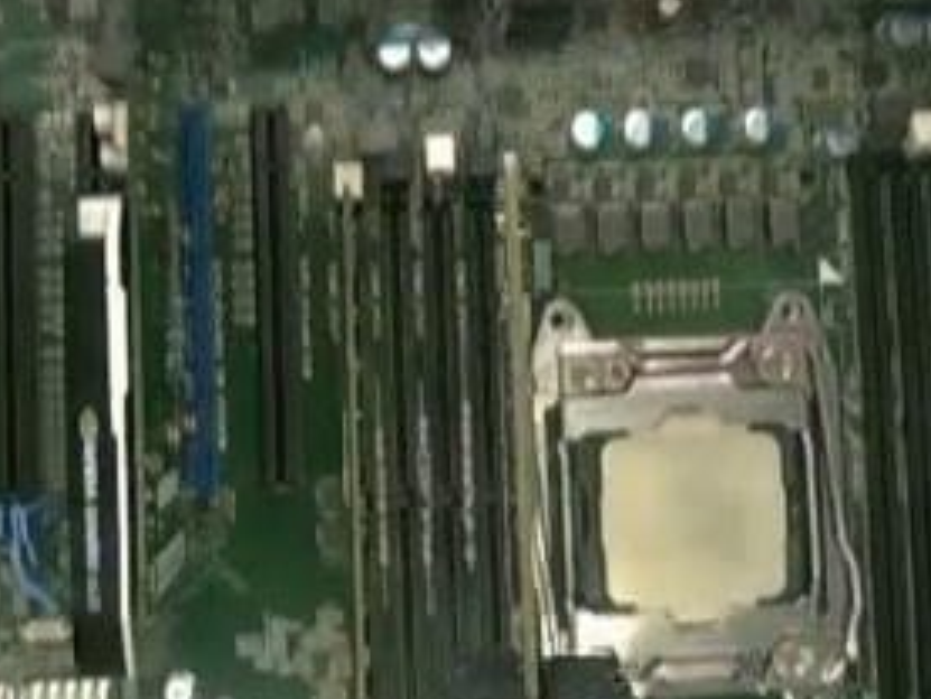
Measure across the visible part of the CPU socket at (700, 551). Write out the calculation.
Physical size ≈ 8.2 cm
Edge pixels: (686, 342), (710, 694)
Apparent size = sqrt((710 - 686)^2 + (694 - 342)^2) = 353 px
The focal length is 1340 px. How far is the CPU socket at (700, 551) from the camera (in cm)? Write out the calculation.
Distance from the camera = focal length * physical size / apparent size = 1340 * 8.2 / 353 = 31.1 cm
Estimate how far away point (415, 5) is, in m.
0.323
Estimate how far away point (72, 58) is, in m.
0.318
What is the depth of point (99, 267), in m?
0.247
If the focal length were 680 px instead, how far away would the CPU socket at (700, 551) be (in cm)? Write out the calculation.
Distance from the camera = focal length * physical size / apparent size = 680 * 8.2 / 353 = 15.8 cm
